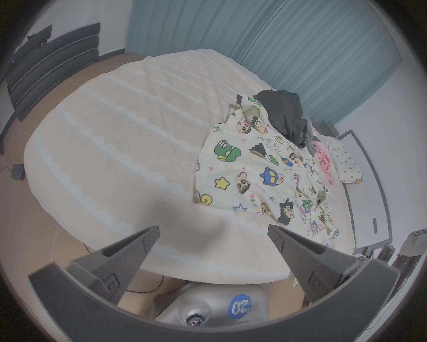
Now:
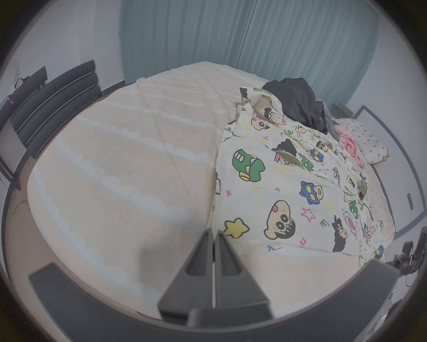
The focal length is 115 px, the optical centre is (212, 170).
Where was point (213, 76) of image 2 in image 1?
[216, 70]
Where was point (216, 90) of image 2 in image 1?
[216, 87]
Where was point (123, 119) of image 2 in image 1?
[131, 101]
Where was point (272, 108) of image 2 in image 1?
[259, 118]
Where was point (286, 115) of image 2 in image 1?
[271, 124]
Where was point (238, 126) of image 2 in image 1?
[226, 126]
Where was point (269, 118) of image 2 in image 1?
[254, 125]
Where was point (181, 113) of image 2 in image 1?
[183, 107]
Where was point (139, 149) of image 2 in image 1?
[147, 134]
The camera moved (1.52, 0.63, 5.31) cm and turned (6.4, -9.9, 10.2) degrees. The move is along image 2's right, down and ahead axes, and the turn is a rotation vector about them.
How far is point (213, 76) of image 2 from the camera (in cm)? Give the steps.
Match in image 1: (216, 70)
Lens distortion: too large to triangulate
Estimated depth: about 46.5 cm
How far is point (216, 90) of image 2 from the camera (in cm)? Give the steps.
Match in image 1: (216, 87)
Lens distortion: too large to triangulate
Estimated depth: about 33.4 cm
